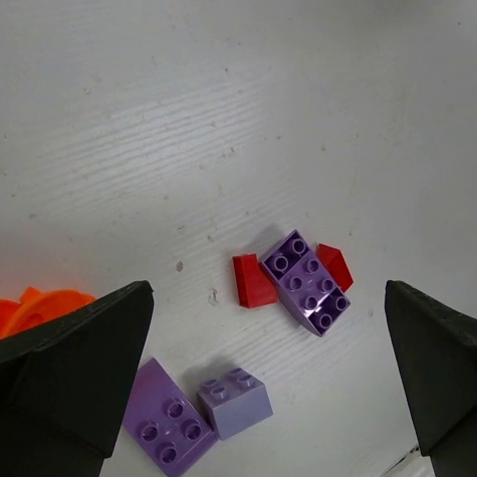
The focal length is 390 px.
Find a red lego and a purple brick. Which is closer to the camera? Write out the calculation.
Red lego: pixel (256, 291), depth: about 23.4 cm
Purple brick: pixel (163, 421), depth: about 20.3 cm
Depths: 20.3 < 23.4
Closer to the camera: purple brick
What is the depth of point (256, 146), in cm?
25.4
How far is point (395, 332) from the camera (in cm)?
13.8
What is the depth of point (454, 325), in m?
0.10
